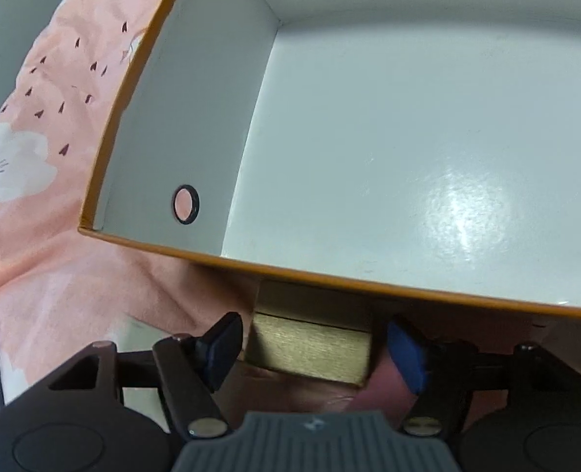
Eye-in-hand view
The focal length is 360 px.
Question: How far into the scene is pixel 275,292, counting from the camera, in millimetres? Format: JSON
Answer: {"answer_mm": 181}

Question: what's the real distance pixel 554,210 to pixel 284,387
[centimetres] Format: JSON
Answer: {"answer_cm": 18.3}

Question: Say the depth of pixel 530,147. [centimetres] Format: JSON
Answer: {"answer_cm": 18.2}

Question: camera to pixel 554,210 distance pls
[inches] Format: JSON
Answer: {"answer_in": 6.7}

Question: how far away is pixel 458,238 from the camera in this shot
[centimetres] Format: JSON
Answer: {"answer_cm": 19.2}

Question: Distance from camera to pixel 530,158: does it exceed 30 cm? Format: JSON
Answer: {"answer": false}

